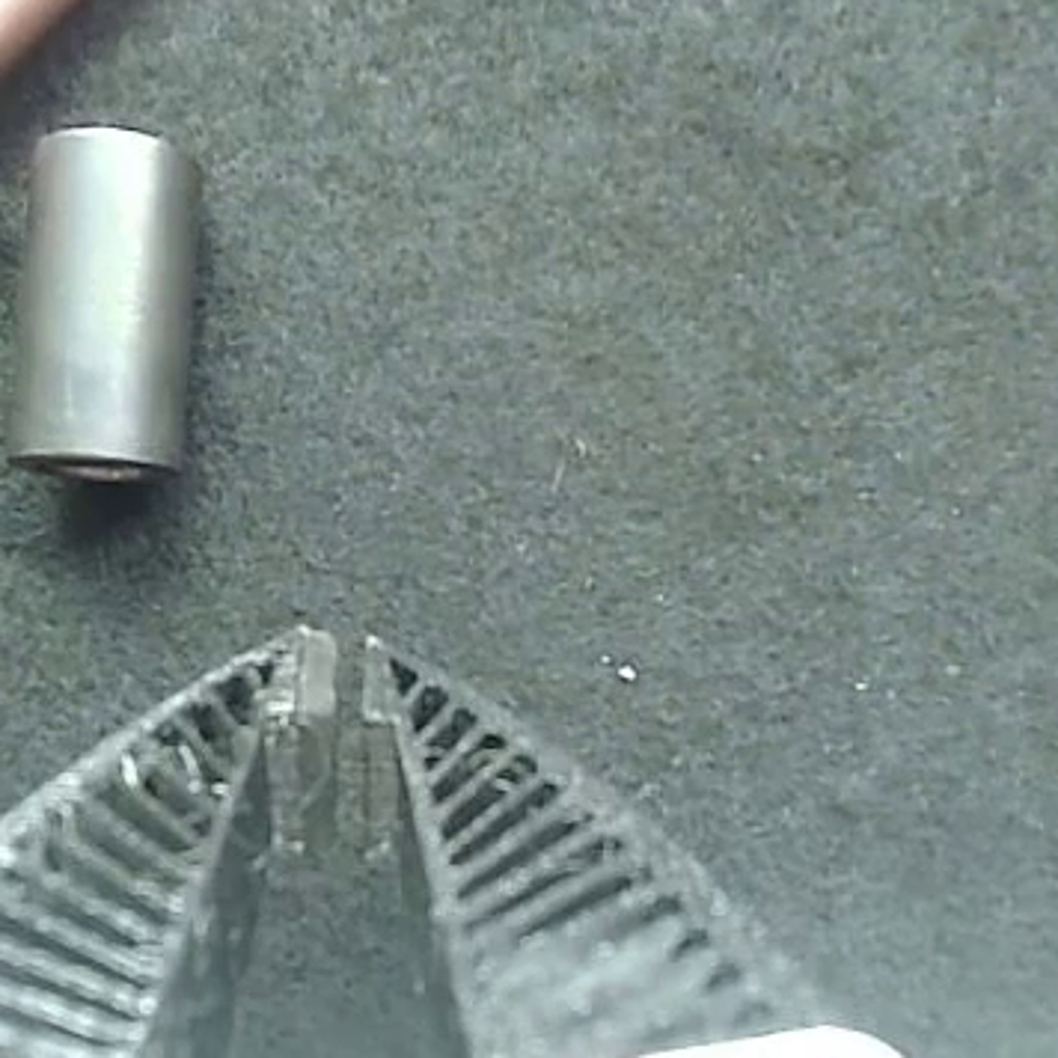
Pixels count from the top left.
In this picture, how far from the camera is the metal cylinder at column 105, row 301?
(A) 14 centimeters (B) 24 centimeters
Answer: (A)
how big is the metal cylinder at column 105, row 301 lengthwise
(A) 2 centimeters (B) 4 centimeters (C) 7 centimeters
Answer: (B)
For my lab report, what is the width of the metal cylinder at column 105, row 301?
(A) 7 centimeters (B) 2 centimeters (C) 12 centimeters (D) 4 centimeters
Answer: (B)
